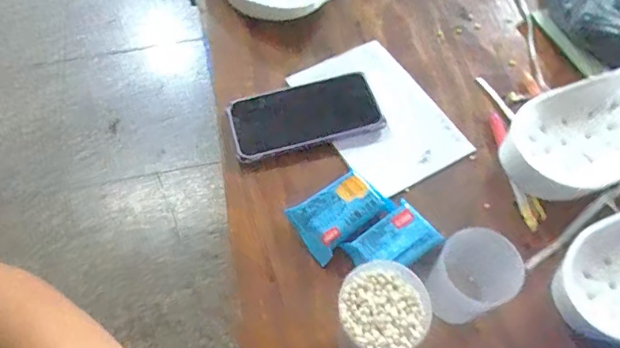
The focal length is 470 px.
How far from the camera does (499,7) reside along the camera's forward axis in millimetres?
607

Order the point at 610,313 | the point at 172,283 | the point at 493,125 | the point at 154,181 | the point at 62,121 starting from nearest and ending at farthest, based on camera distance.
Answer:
the point at 610,313 < the point at 493,125 < the point at 172,283 < the point at 154,181 < the point at 62,121

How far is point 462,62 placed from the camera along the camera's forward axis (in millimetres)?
562

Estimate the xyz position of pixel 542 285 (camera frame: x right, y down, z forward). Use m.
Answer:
(0.211, 0.101, 0.422)

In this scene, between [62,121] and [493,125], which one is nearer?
[493,125]

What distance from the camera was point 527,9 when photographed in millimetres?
600

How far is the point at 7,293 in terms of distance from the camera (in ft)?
0.898

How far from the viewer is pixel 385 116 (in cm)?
50.3

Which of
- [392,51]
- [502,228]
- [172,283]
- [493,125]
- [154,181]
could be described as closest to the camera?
[502,228]

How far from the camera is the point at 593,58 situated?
541 mm

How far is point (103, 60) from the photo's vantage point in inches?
69.87

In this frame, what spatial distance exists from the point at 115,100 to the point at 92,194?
42.4 cm

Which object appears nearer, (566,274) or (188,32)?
(566,274)

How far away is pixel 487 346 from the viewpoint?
1.330 feet

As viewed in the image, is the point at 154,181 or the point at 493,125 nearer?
the point at 493,125

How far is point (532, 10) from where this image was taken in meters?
0.598

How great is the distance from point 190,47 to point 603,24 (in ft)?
5.188

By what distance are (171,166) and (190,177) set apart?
7.8 cm

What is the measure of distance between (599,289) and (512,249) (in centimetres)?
11.1

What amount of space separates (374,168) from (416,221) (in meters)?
0.077

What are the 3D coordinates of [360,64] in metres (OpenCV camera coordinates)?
(0.059, -0.128, 0.544)

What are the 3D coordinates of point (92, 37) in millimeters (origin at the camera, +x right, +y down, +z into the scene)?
(-823, -517, 1768)

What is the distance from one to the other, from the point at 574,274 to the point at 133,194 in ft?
4.426
